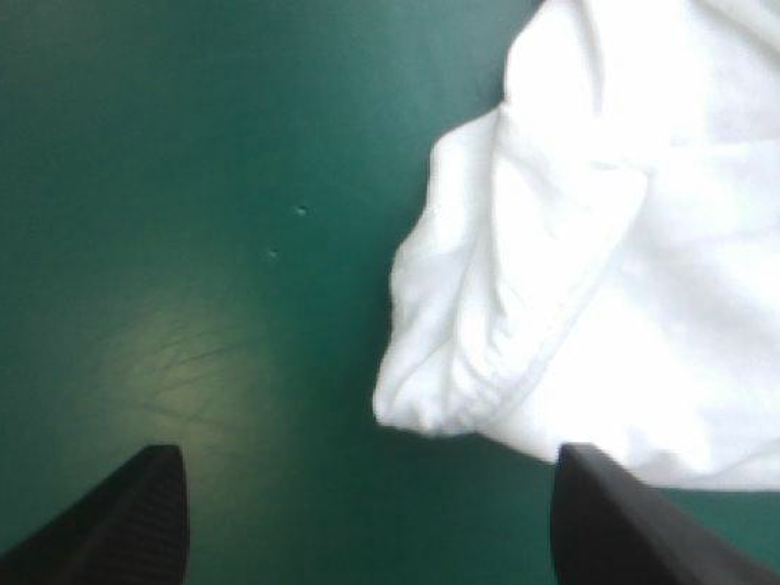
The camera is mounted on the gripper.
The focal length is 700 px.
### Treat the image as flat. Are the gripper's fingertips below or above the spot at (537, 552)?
Above

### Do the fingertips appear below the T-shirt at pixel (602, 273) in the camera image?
Yes

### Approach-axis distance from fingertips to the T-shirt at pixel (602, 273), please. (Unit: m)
0.060 meters

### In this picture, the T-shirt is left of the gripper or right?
Right

